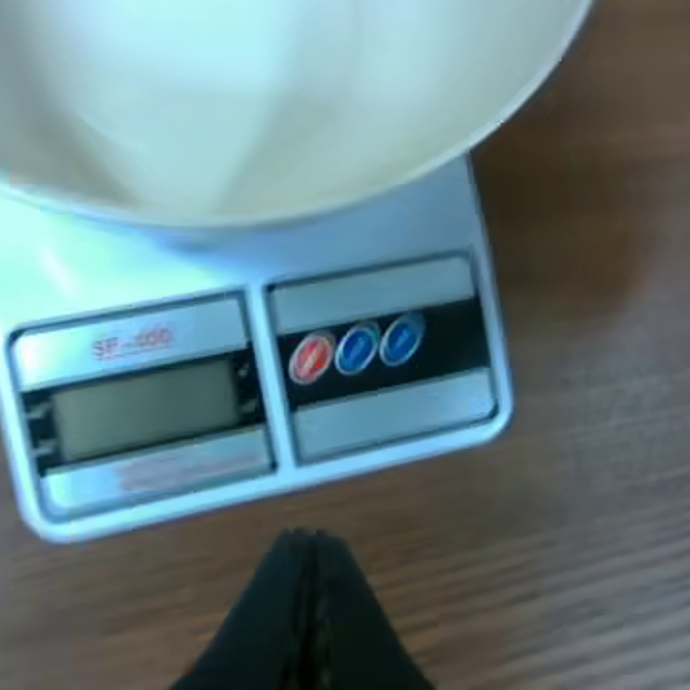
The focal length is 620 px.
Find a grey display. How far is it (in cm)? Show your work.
Position in the image: (142, 411)
Opposite edges: (55, 427), (234, 393)
Size in pixels = √((234 - 55)² + (427 - 393)²) = 182 px
Actual size ≈ 5.1 cm
Depth = focal length · actual size / size in pixels = 620 · 5.1 / 182 = 17.4 cm
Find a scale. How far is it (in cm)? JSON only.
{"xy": [250, 414], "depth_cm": 18.5}
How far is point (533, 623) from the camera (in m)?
0.21
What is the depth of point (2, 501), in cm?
18.8
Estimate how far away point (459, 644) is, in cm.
20.8
